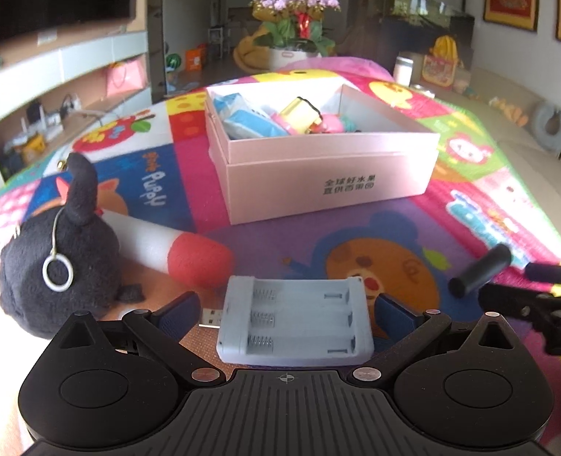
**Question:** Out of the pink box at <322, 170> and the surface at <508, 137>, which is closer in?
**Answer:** The pink box at <322, 170>.

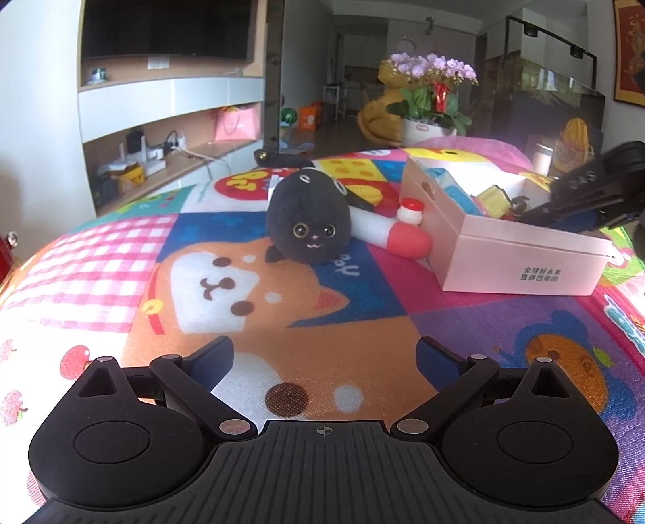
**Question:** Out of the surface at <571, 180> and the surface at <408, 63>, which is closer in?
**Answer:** The surface at <571, 180>.

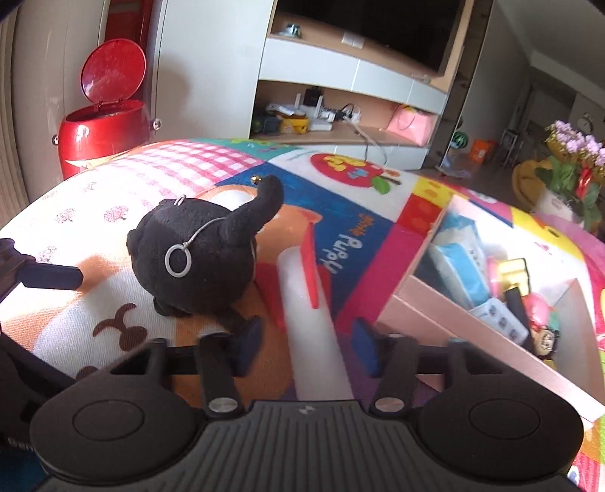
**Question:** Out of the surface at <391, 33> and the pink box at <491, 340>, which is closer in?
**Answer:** The pink box at <491, 340>.

